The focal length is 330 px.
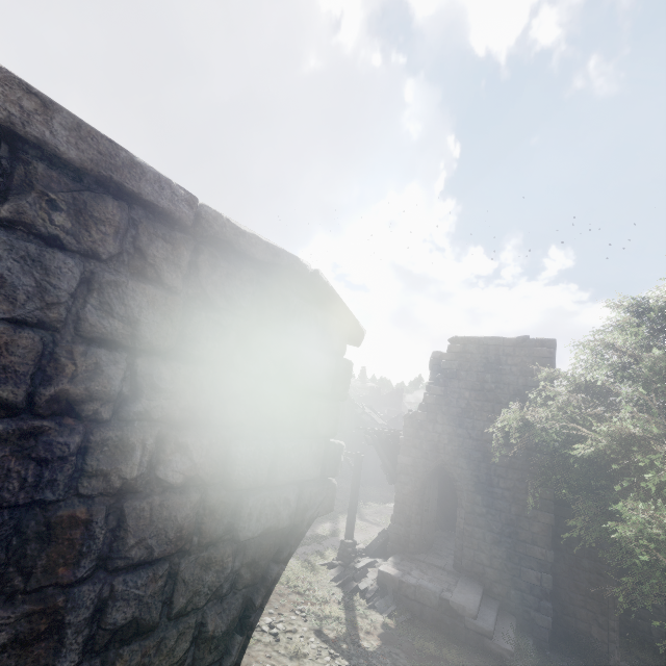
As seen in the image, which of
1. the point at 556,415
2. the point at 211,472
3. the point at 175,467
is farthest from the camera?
the point at 556,415

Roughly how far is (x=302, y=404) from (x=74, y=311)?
1.98 metres

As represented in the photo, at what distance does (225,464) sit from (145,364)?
38.7 inches

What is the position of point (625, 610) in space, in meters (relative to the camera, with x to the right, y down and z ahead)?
(12.05, 11.41, 13.70)

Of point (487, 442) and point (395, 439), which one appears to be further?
point (395, 439)

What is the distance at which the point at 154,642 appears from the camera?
208cm

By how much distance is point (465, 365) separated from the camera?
15156 millimetres

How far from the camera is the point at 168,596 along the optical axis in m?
2.14

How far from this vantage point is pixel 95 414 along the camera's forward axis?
181cm

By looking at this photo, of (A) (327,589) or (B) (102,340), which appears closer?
(B) (102,340)

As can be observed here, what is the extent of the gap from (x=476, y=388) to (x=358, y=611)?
9433 mm

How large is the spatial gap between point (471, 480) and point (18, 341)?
1551 cm

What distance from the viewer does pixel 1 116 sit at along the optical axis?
1476mm

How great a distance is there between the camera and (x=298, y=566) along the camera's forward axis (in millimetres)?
13070

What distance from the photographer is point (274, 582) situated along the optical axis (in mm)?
2873

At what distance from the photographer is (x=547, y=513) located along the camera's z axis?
1237cm

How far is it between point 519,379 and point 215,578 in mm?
14444

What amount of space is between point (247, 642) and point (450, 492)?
19.2m

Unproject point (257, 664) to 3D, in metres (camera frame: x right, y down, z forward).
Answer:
(-1.74, 7.62, 7.66)

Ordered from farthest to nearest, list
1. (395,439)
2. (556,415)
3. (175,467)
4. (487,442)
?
(395,439)
(487,442)
(556,415)
(175,467)

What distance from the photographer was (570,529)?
42.0 ft

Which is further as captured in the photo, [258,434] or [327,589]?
[327,589]

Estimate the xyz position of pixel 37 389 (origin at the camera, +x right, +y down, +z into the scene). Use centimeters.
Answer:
(-143, 27, 161)
